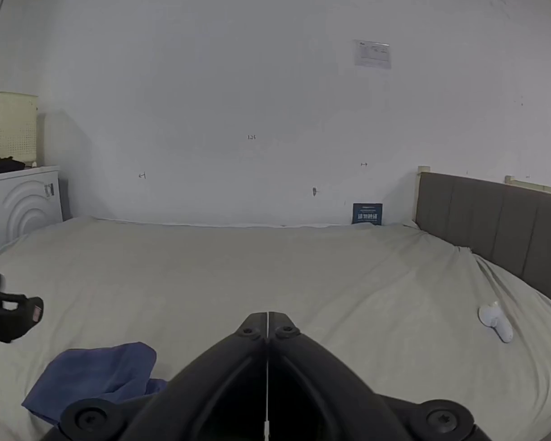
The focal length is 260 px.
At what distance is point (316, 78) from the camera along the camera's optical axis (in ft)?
4.022

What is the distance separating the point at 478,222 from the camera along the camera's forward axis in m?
0.769

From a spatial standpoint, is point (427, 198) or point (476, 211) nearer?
point (476, 211)

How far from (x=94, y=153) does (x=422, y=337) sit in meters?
1.811

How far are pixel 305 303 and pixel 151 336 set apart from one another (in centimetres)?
36.9

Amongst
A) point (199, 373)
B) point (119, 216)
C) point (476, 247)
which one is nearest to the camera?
point (199, 373)

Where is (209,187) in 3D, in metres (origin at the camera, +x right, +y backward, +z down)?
(-0.358, -1.360, -0.180)

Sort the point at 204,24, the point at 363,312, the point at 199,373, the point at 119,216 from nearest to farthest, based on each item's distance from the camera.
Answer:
the point at 199,373 → the point at 363,312 → the point at 204,24 → the point at 119,216

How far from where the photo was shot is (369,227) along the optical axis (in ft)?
4.143

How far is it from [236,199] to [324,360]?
1.328m

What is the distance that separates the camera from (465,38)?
1.114m

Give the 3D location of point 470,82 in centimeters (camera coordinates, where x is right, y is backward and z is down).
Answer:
(128.8, -119.5, -87.7)

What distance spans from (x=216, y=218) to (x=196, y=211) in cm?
12.1

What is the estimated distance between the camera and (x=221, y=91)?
4.061ft

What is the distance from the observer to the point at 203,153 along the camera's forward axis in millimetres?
1317

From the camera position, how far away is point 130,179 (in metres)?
1.348

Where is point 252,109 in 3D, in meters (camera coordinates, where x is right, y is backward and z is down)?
(-0.118, -1.264, -0.586)

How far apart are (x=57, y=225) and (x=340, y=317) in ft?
4.778

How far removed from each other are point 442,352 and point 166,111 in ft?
5.071

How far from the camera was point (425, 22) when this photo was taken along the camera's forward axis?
111.0 centimetres

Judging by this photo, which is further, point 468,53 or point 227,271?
point 468,53

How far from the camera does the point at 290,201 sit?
138.0 centimetres

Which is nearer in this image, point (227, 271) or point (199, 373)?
point (199, 373)
